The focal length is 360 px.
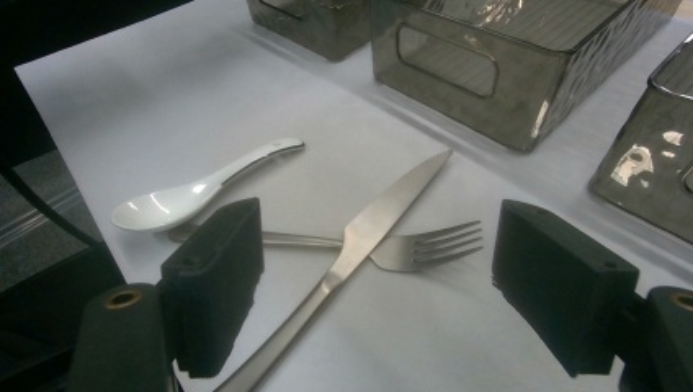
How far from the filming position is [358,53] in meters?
0.350

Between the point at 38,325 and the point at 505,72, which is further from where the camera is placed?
the point at 38,325

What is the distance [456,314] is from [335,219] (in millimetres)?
90

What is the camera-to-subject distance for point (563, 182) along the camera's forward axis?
22.7 centimetres

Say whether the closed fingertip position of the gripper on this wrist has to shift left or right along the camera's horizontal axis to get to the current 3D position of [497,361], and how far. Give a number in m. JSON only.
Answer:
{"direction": "right", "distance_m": 0.062}

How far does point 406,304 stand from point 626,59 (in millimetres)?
286

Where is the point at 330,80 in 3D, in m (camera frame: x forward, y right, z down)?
(0.325, -0.014, -0.105)

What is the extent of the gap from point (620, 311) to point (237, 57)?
0.380 m

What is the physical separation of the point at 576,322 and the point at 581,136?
0.226 meters

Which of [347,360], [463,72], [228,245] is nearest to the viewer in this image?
[228,245]

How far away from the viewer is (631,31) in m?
0.251

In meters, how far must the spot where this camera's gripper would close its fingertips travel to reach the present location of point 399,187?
0.123

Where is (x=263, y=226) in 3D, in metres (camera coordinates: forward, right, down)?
(0.229, -0.053, 0.020)

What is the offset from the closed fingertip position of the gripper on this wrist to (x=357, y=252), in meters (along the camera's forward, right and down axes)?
(0.094, -0.002, 0.026)

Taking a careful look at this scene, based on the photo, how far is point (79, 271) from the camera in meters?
0.358

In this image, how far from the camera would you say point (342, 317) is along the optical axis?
186 mm

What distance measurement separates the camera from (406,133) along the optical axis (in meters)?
0.271

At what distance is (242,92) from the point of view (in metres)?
0.327

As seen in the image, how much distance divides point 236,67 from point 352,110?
143 mm

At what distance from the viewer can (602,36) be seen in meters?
0.206

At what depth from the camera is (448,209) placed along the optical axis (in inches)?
8.76

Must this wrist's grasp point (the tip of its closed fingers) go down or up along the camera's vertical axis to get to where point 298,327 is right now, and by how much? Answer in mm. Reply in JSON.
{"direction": "down", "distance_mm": 61}

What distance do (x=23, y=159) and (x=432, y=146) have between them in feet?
4.496

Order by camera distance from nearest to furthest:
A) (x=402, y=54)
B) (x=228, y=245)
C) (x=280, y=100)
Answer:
(x=228, y=245) → (x=402, y=54) → (x=280, y=100)

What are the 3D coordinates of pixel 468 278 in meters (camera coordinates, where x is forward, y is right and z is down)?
(0.193, 0.066, 0.045)

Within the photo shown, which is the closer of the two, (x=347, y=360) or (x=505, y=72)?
(x=347, y=360)
